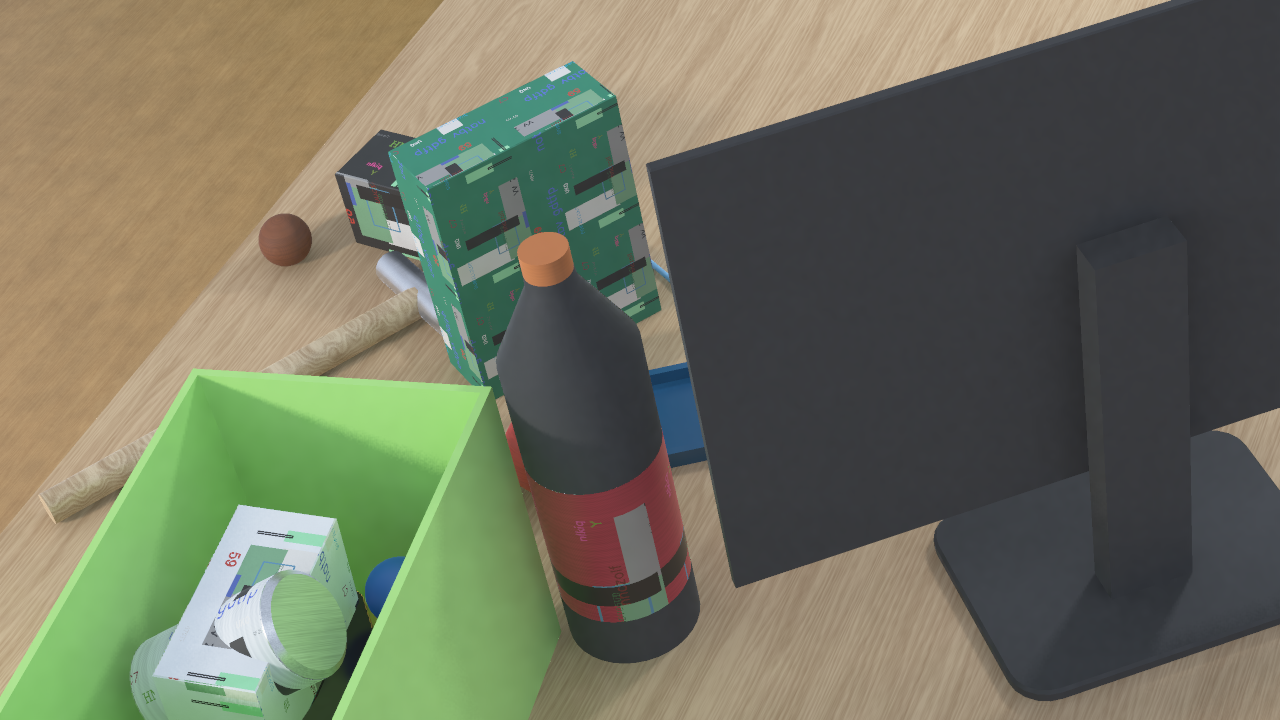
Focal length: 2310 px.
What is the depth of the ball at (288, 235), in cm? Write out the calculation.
Physical size ≈ 4.2 cm
Edges: (266, 258), (303, 221)
Size in pixels = √((303 − 266)² + (258 − 221)²) = 52 px
Depth = focal length × physical size / size in pixels = 2310 × 4.2 / 52 = 186.6 cm
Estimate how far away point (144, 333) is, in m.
3.209
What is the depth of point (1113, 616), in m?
1.441
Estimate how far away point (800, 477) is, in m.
1.348
